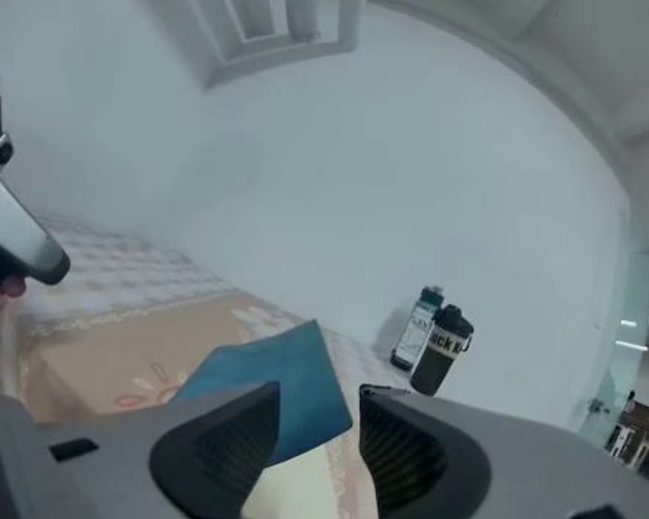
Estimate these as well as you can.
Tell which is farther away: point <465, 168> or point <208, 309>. point <465, 168>
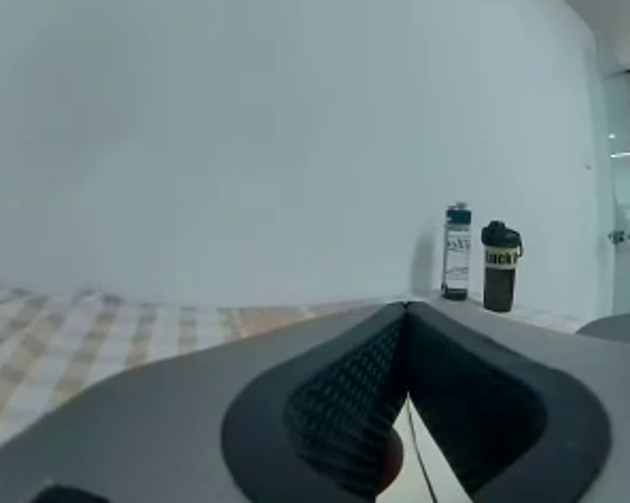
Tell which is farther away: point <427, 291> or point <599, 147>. point <599, 147>
